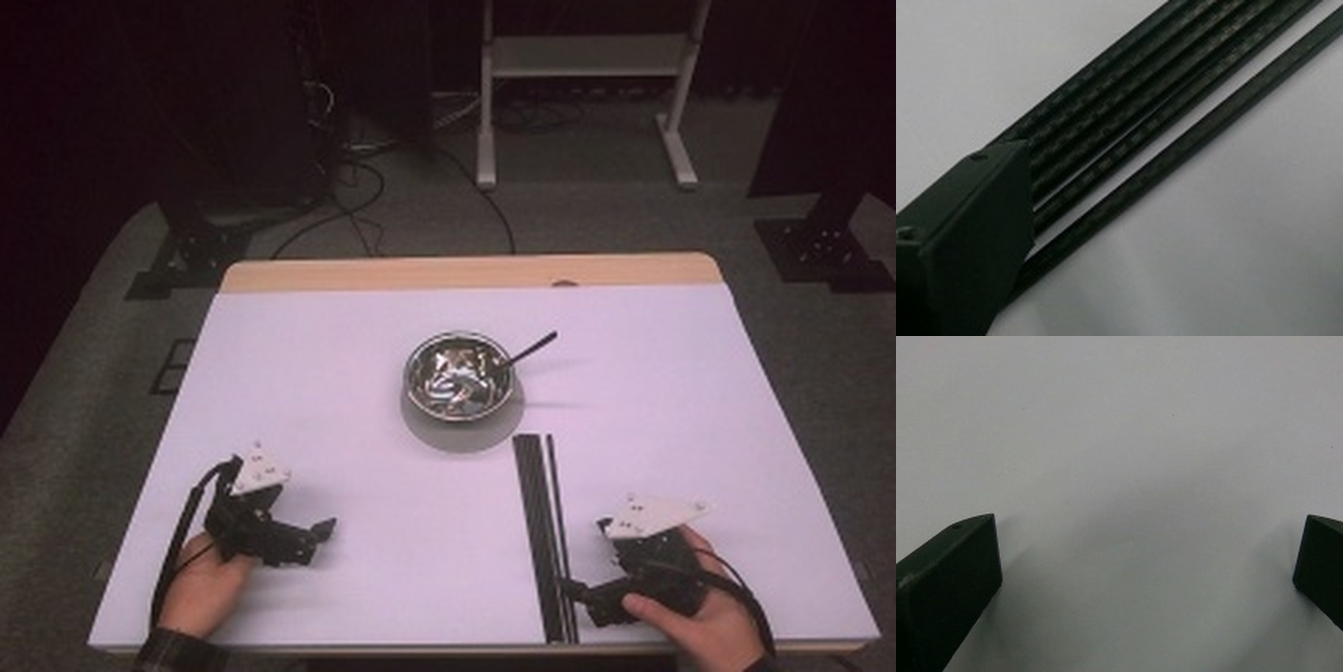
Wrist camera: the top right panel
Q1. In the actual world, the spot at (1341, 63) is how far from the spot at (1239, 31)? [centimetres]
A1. 2.8 cm.

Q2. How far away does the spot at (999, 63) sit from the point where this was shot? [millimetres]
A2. 135 mm.

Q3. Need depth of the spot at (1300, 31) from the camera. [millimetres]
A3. 124 mm.

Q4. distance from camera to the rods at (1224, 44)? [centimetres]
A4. 12.3 cm.

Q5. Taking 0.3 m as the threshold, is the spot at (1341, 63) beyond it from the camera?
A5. No.

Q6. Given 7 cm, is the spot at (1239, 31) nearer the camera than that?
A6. No.

